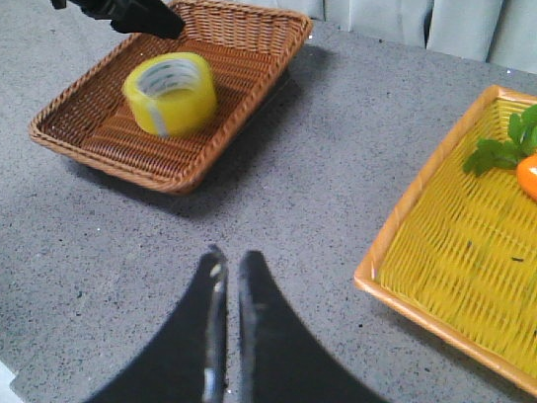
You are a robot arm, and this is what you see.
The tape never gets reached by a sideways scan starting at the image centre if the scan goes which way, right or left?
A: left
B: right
B

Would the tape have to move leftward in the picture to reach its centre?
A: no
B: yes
A

